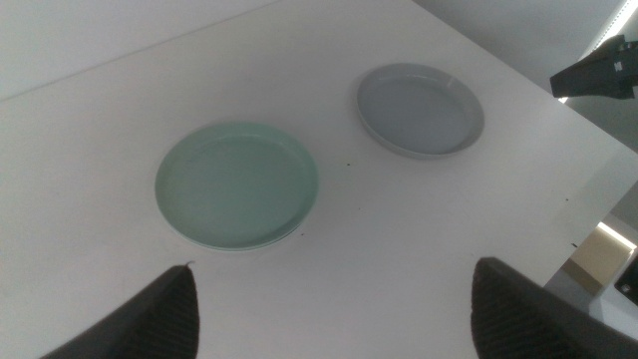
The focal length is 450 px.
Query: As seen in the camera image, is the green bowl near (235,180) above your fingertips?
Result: Yes.
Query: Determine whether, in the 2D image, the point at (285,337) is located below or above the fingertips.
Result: Below.
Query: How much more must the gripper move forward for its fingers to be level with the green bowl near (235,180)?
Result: Approximately 40.6 centimeters.
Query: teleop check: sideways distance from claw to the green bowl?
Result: Left: 10.4 centimeters.
